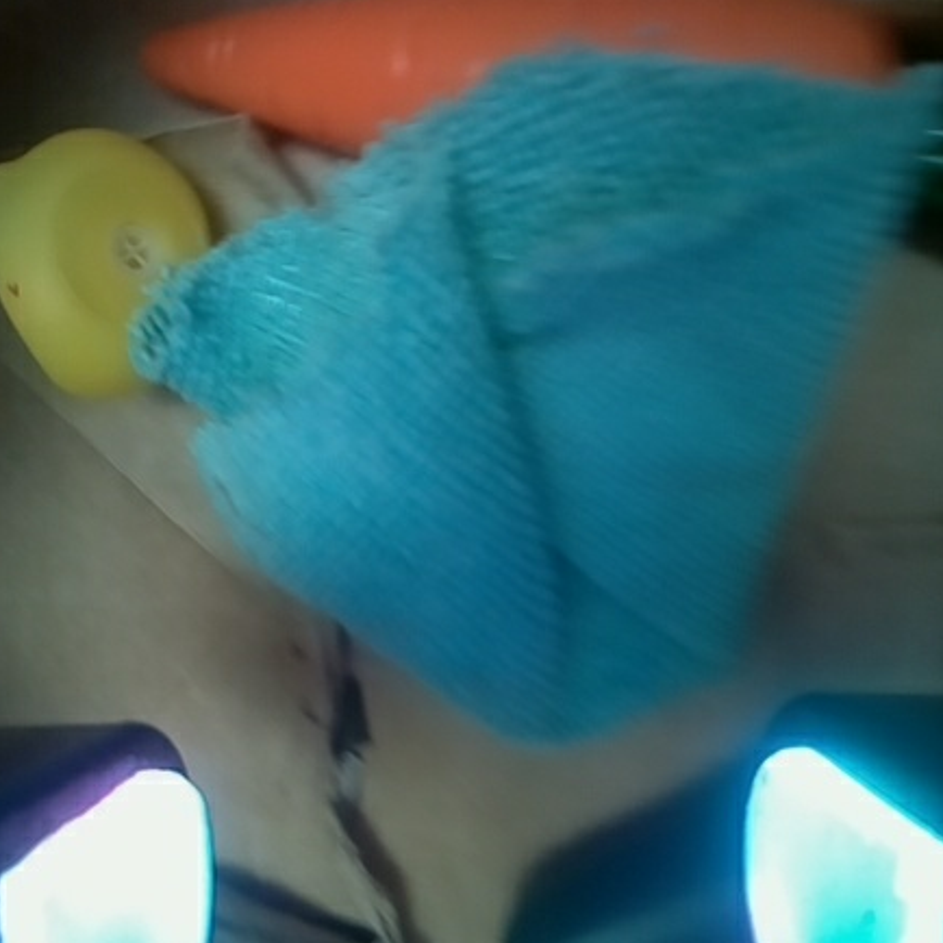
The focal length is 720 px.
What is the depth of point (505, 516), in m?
0.092
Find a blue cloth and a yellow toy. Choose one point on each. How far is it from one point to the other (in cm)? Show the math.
Blue cloth: pixel (542, 374), depth ~ 9.0 cm
Yellow toy: pixel (87, 244), depth ~ 8.3 cm
Offset in the image plane ~ 5.6 cm
Depth offset = 9.0 - 8.3 = 0.7 cm
Distance = sqrt(offset in the image plane**2 + depth offset**2) = sqrt(5.6**2 + 0.7**2) = 5.6 cm
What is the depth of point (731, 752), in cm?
11.3
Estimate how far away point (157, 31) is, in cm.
9.5
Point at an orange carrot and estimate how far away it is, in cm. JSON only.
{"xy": [431, 61], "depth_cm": 8.1}
